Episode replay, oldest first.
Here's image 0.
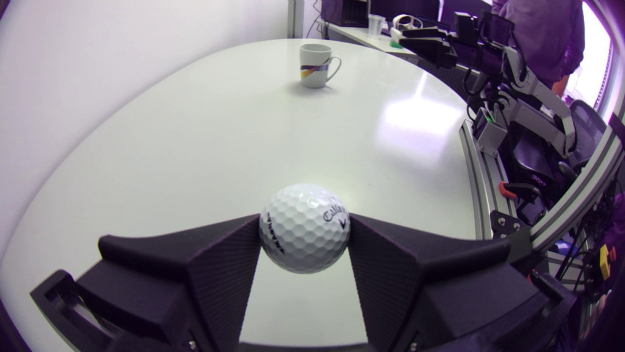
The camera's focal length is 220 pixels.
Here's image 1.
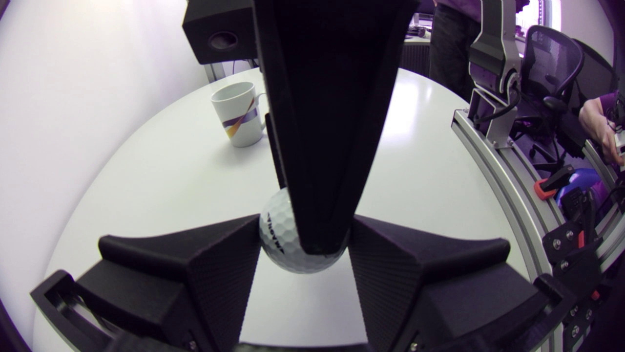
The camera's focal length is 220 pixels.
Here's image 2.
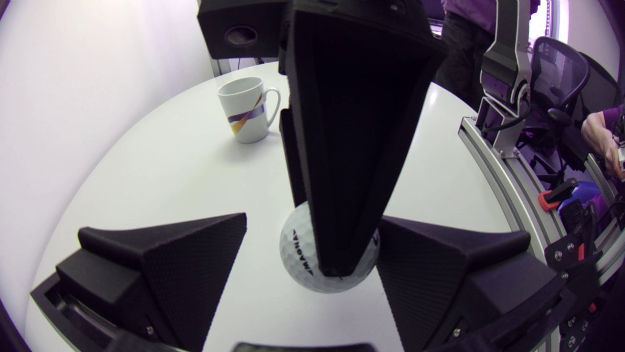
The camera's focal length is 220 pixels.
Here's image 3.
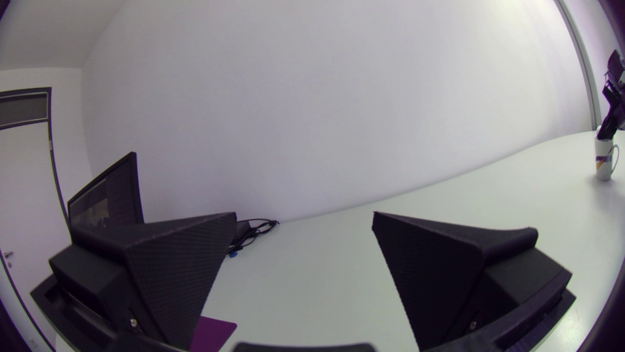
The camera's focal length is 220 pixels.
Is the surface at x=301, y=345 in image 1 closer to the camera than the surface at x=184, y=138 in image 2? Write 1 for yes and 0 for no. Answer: 1
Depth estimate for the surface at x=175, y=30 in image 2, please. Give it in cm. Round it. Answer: 73
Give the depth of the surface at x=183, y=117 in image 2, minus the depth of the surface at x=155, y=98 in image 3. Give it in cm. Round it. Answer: -49
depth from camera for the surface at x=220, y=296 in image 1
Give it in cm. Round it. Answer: 7
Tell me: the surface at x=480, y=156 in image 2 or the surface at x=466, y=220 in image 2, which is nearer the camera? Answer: surface at x=466, y=220 in image 2
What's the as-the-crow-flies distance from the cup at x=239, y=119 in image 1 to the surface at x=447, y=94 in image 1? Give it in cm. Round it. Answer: 49
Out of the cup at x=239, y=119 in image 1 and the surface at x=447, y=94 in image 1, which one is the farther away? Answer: surface at x=447, y=94 in image 1
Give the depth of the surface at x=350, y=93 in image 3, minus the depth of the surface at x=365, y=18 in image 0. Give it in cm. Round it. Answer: -44
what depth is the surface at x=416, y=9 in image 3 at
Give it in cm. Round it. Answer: 61
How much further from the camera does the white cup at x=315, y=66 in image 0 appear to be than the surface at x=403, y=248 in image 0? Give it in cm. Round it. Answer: 42
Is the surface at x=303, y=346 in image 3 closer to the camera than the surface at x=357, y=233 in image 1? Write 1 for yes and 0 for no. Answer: 0
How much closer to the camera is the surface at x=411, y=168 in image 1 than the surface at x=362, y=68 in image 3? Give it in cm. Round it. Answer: 43
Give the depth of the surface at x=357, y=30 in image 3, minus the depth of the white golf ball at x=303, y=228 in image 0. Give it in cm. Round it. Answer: 59
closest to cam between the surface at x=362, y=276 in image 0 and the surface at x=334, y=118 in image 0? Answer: surface at x=362, y=276 in image 0
